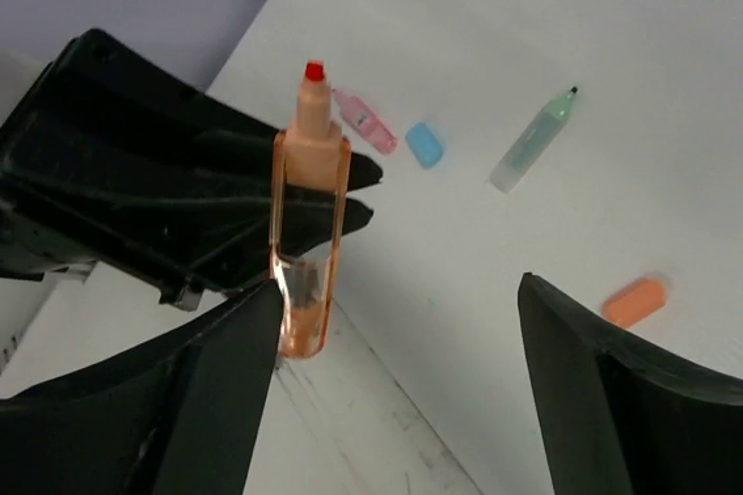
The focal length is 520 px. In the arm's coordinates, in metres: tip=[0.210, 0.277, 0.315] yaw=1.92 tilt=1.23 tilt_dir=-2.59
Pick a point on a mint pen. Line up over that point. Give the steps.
Mint pen: at (553, 115)
Going straight down, the gripper lands at: (607, 344)
Error right in the picture ≈ -0.017 m
Error up in the picture ≈ 0.184 m
Picture right, in the arm's axes = (cos(yaw), sin(yaw)) = (cos(1.92), sin(1.92)) = (-0.342, 0.940)
Picture up, in the arm's axes = (-sin(yaw), cos(yaw)) = (-0.940, -0.342)
Move = error right * picture right + error up * picture up = -0.017 * (-0.342, 0.940) + 0.184 * (-0.940, -0.342) = (-0.167, -0.079) m
New position = tip + move = (0.210, 0.277) + (-0.167, -0.079) = (0.043, 0.198) m
Length of the move = sqrt((-0.167)^2 + (-0.079)^2) = 0.185 m
Lined up to begin with (within 0.02 m)? 0.185 >= 0.02, so no
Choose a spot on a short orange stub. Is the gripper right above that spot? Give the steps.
Short orange stub: at (641, 299)
Going straight down, the gripper lands at: (607, 344)
Error right in the picture ≈ 0.030 m
Error up in the picture ≈ 0.029 m
Picture right, in the arm's axes = (cos(yaw), sin(yaw)) = (cos(1.92), sin(1.92)) = (-0.342, 0.940)
Picture up, in the arm's axes = (-sin(yaw), cos(yaw)) = (-0.940, -0.342)
Move = error right * picture right + error up * picture up = 0.030 * (-0.342, 0.940) + 0.029 * (-0.940, -0.342) = (-0.038, 0.018) m
New position = tip + move = (0.210, 0.277) + (-0.038, 0.018) = (0.172, 0.295) m
Length of the move = sqrt((-0.038)^2 + 0.018^2) = 0.042 m
Lined up (within 0.02 m)? 0.042 >= 0.02, so no
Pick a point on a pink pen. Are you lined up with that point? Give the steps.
Pink pen: at (355, 111)
Going straight down, the gripper lands at: (607, 344)
Error right in the picture ≈ -0.223 m
Error up in the picture ≈ 0.247 m
Picture right, in the arm's axes = (cos(yaw), sin(yaw)) = (cos(1.92), sin(1.92)) = (-0.342, 0.940)
Picture up, in the arm's axes = (-sin(yaw), cos(yaw)) = (-0.940, -0.342)
Move = error right * picture right + error up * picture up = -0.223 * (-0.342, 0.940) + 0.247 * (-0.940, -0.342) = (-0.156, -0.294) m
New position = tip + move = (0.210, 0.277) + (-0.156, -0.294) = (0.054, -0.017) m
Length of the move = sqrt((-0.156)^2 + (-0.294)^2) = 0.333 m
Lined up (within 0.02 m)? 0.333 >= 0.02, so no
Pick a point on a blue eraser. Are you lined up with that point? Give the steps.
Blue eraser: at (429, 151)
Going straight down, the gripper lands at: (607, 344)
Error right in the picture ≈ -0.134 m
Error up in the picture ≈ 0.180 m
Picture right, in the arm's axes = (cos(yaw), sin(yaw)) = (cos(1.92), sin(1.92)) = (-0.342, 0.940)
Picture up, in the arm's axes = (-sin(yaw), cos(yaw)) = (-0.940, -0.342)
Move = error right * picture right + error up * picture up = -0.134 * (-0.342, 0.940) + 0.180 * (-0.940, -0.342) = (-0.123, -0.188) m
New position = tip + move = (0.210, 0.277) + (-0.123, -0.188) = (0.087, 0.089) m
Length of the move = sqrt((-0.123)^2 + (-0.188)^2) = 0.225 m
Lined up (within 0.02 m)? 0.225 >= 0.02, so no
